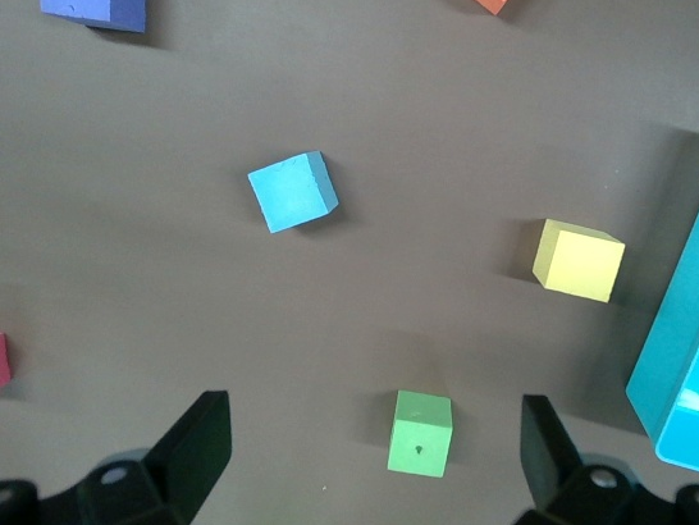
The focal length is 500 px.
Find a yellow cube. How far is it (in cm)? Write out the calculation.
Pixel: (579, 258)
Edge pixels: (569, 292), (586, 228)
Apparent size = √((586 - 569)² + (292 - 228)²) = 66 px
Physical size ≈ 6.2 cm
Depth = focal length × physical size / apparent size = 500 × 6.2 / 66 = 47.0 cm
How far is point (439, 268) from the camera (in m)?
0.533
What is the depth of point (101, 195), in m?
0.529
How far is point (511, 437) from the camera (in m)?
0.572
